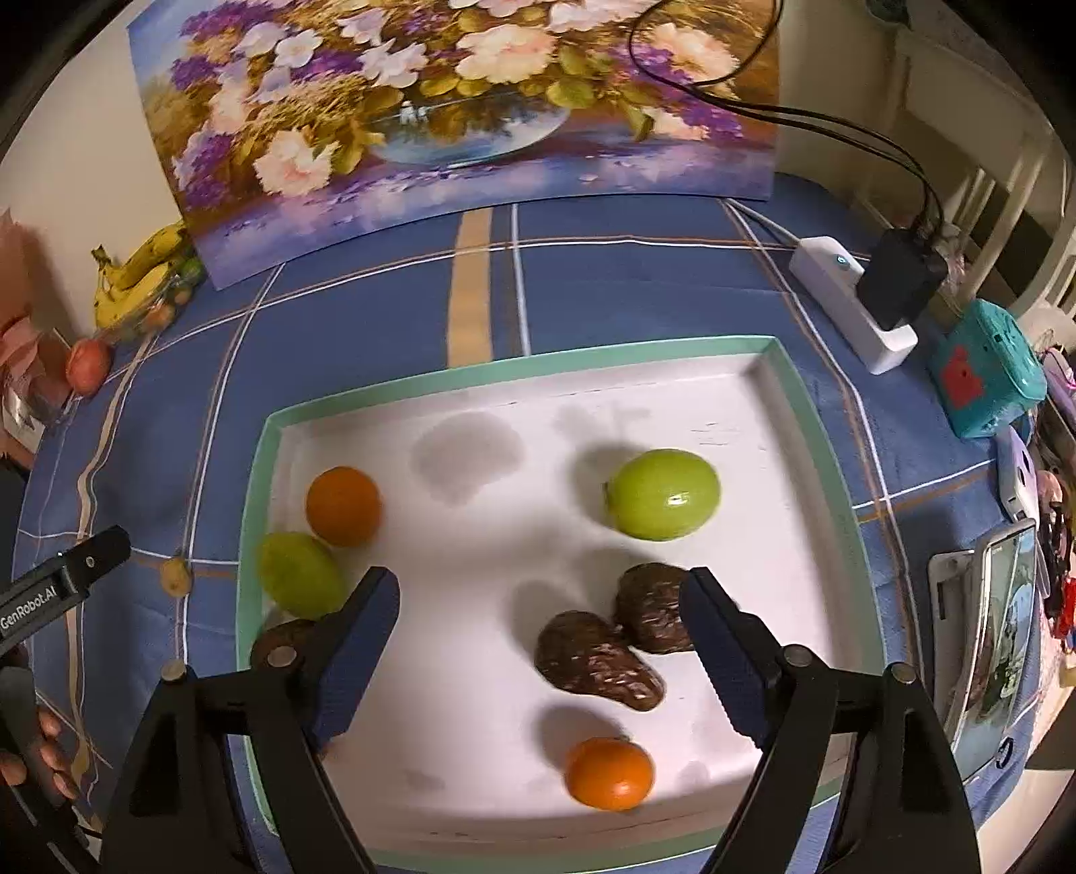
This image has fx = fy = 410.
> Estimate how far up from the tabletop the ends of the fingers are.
About 5.1 cm
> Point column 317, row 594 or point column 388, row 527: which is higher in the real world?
Point column 317, row 594
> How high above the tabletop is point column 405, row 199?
About 2.2 cm
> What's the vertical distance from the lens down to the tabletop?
About 18.3 cm
